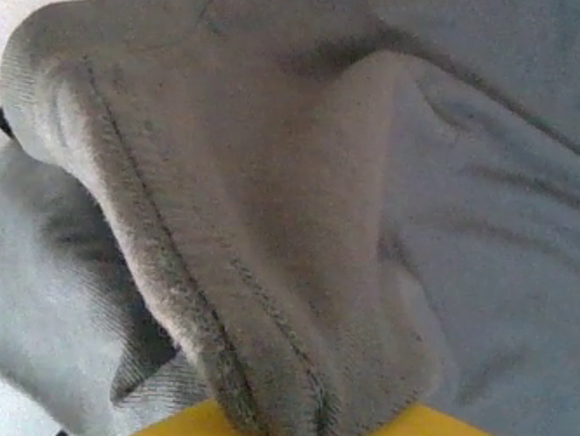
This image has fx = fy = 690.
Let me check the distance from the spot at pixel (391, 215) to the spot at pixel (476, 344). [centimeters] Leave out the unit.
8.0
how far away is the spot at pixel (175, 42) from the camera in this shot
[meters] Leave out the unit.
0.268
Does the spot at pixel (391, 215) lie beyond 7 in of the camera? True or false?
true
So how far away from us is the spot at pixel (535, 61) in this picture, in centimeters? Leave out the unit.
35.8
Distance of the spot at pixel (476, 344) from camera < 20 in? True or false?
true
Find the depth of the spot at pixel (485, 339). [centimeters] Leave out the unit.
34.0
